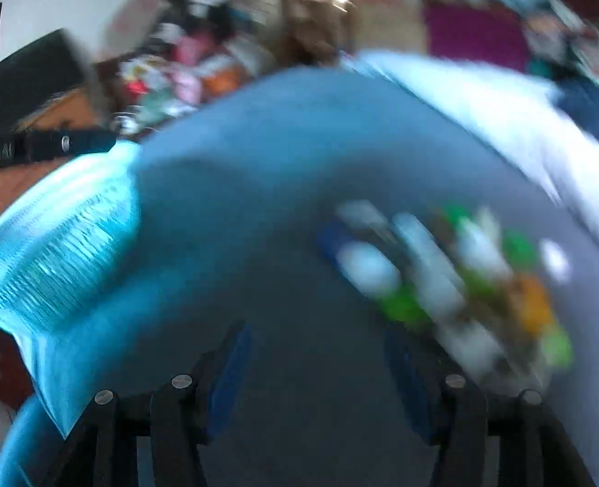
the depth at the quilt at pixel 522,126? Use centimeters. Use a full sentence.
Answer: The quilt at pixel 522,126 is at a depth of 32 cm.
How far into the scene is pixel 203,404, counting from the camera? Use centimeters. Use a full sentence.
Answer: The depth of pixel 203,404 is 7 cm.
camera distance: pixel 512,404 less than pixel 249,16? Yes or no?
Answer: yes
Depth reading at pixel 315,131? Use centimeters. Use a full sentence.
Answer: In camera coordinates, pixel 315,131 has a depth of 52 cm.
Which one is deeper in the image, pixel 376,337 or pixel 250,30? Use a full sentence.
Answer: Of the pair pixel 250,30 and pixel 376,337, the one farther out is pixel 250,30.
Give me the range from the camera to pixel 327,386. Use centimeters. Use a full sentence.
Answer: From the lens, pixel 327,386 is about 18 cm away.
